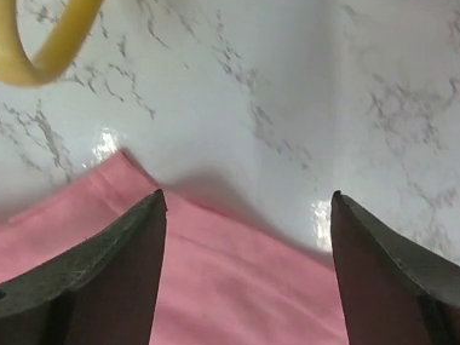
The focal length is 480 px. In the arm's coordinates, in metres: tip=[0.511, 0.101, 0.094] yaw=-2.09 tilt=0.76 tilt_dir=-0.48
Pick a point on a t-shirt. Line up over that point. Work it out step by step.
T-shirt: pixel (231, 333)
Spot straight below the gripper: (254, 167)
Error right in the picture ≈ -0.011 m
Error up in the picture ≈ -0.080 m
Picture right, in the arm's axes = (cos(yaw), sin(yaw)) = (cos(-2.09), sin(-2.09)) = (-0.496, -0.868)
Picture up, in the arm's axes = (-sin(yaw), cos(yaw)) = (0.868, -0.496)
Move = error right × picture right + error up × picture up = -0.011 × (-0.496, -0.868) + (-0.080) × (0.868, -0.496) = (-0.064, 0.049) m
Goal = tip + move = (0.511, 0.101) + (-0.064, 0.049) = (0.447, 0.150) m
Distance to move = √((-0.064)² + 0.049²) = 0.081 m
Lined up to begin with (within 0.02 m)? 0.081 ≥ 0.02, so no
